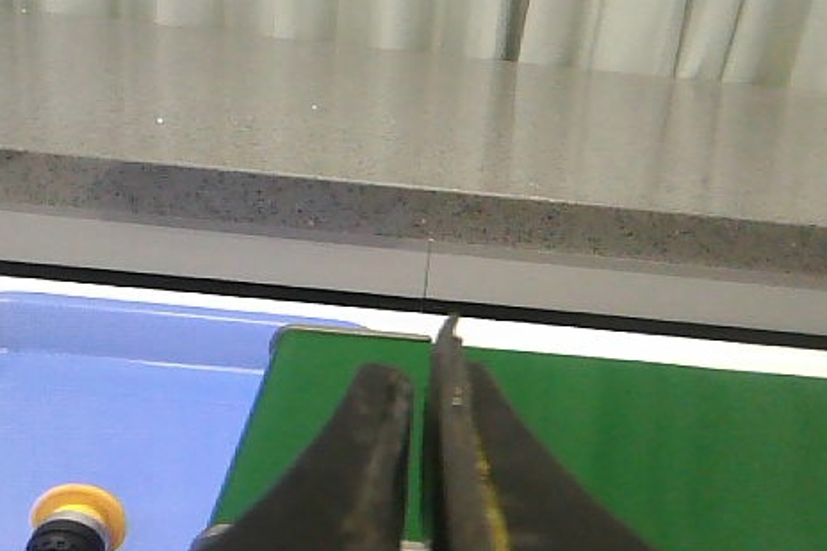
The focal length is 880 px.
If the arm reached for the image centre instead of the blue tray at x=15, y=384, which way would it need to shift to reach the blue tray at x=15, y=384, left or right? left
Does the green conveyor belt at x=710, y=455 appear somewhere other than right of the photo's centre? no
